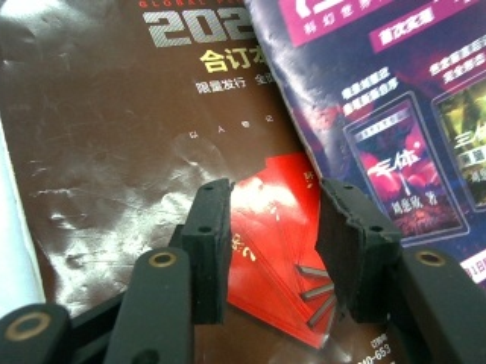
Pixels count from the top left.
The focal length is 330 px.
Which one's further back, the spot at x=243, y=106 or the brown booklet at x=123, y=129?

The spot at x=243, y=106.

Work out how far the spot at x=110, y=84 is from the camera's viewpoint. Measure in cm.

14.2 cm.

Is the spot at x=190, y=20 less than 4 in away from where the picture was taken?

No.

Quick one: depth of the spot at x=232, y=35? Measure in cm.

17.5 cm.

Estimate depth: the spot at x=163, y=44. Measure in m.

0.159 m.

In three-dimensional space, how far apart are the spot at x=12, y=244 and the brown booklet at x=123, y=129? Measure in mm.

56 mm.

